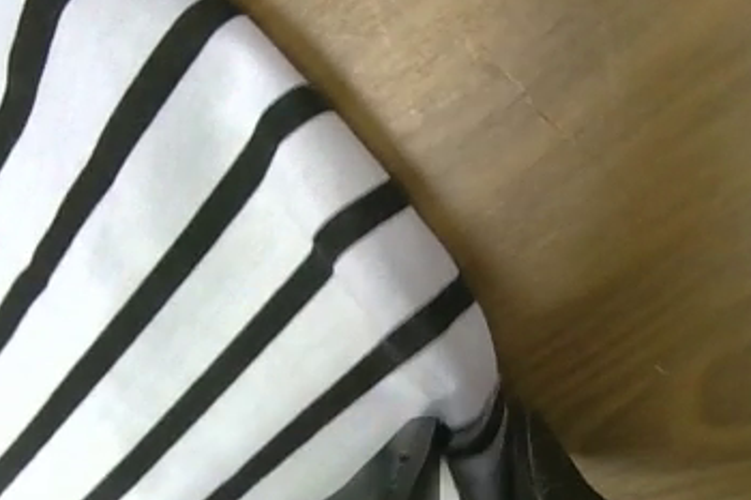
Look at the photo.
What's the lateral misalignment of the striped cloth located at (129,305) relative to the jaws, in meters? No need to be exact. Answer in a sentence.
The horizontal offset in the image from the tool tip to the striped cloth located at (129,305) is 0.06 m to the left.
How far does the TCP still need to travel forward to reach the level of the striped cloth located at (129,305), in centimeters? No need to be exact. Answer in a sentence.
The approach depth from the fingertips to the striped cloth located at (129,305) is about 2 cm.
